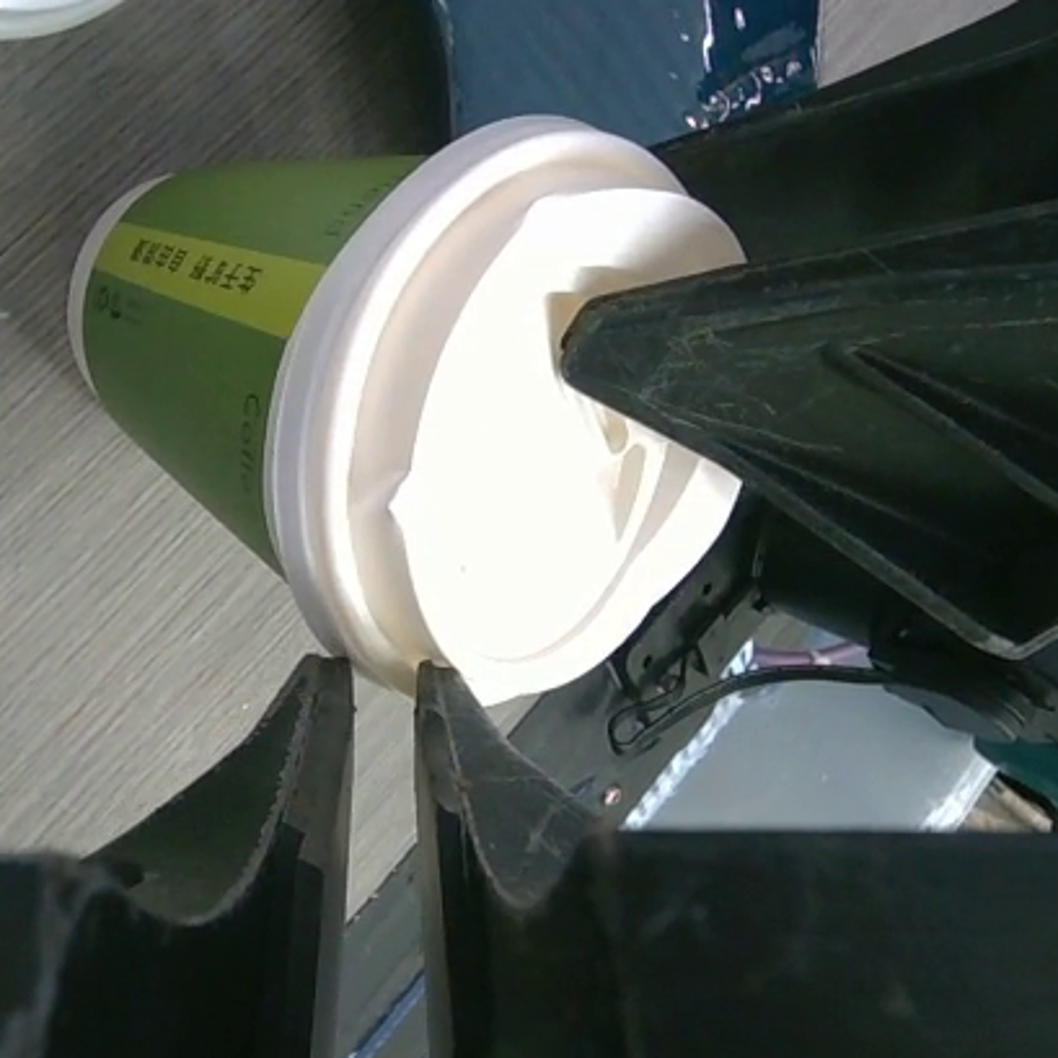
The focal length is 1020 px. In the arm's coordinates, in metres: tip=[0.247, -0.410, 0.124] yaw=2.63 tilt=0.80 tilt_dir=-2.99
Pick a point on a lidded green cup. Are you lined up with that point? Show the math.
Lidded green cup: at (270, 376)
Spot straight below the gripper: (70, 476)
Offset right in the image ≈ -0.005 m, ignoring height (the point only appears right of the landing spot because of the viewpoint)
Offset up in the image ≈ 0.042 m
Image right, in the arm's axes = (cos(yaw), sin(yaw)) = (cos(2.63), sin(2.63)) = (-0.872, 0.490)
Image up, in the arm's axes = (-sin(yaw), cos(yaw)) = (-0.490, -0.872)
Move = offset right * image right + offset up * image up = -0.005 * (-0.872, 0.490) + 0.042 * (-0.490, -0.872) = (-0.016, -0.039) m
Goal = tip + move = (0.247, -0.410) + (-0.016, -0.039) = (0.231, -0.449) m
Length of the move = sqrt((-0.016)^2 + (-0.039)^2) = 0.042 m
Lined up (within 0.02 m)? 0.042 >= 0.02, so no
